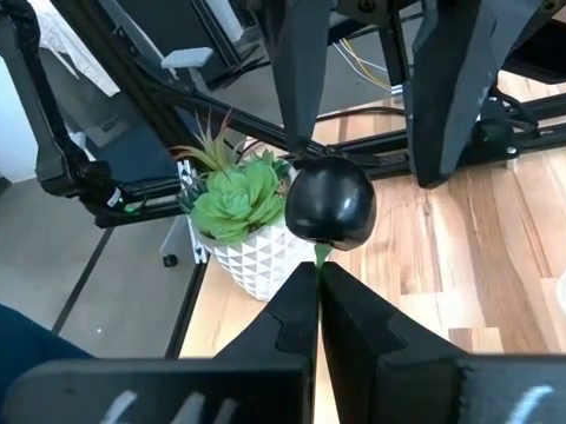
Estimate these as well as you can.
Query: Estimate depth: the spot at pixel (426, 312). Measure in millimeters.
Result: 387
Query: Estimate depth: the spot at pixel (25, 138). Measure in millimeters.
Result: 3110
Query: Estimate depth: the spot at pixel (162, 406). Measure in millimeters.
Result: 36
Query: Estimate depth: the spot at pixel (215, 329). Measure in millimeters.
Result: 478
Query: Estimate depth: the spot at pixel (186, 91). Measure in millimeters.
Result: 470
Query: Estimate depth: the spot at pixel (328, 166). Measure in millimeters.
Result: 110
Query: Can you estimate how far the spot at pixel (215, 329) is from the spot at pixel (25, 138)? Measure in millimeters.
Result: 3403
